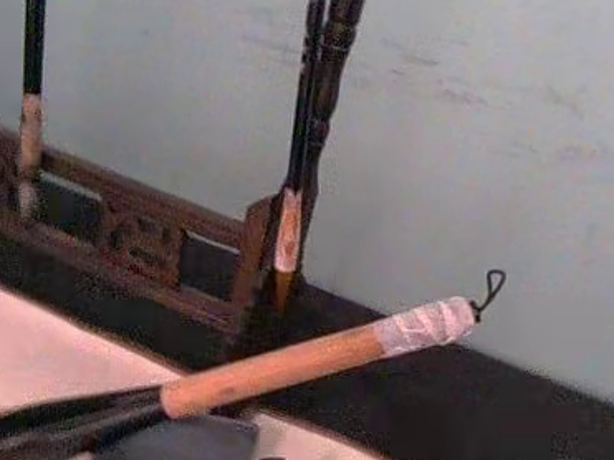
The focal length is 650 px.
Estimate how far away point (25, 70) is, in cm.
29.7
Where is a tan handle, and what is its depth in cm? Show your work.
Pixel: (442, 321)
Edges: (161, 401), (473, 313)
Size in pixels = √((473 − 161)² + (401 − 313)²) = 324 px
True size ≈ 11.5 cm
Distance from the camera = focal length × true size ÷ size in pixels = 650 × 11.5 ÷ 324 = 23.1 cm
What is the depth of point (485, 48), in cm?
40.1
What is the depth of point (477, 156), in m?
0.428
